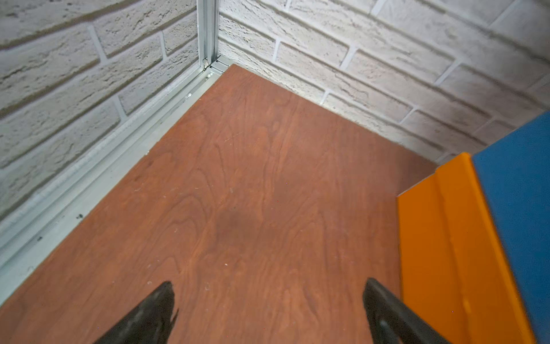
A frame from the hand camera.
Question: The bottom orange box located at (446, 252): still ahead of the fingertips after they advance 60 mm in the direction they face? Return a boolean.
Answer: True

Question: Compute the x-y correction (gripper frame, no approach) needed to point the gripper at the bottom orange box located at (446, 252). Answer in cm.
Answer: Right by 20.9 cm and down by 9.1 cm.

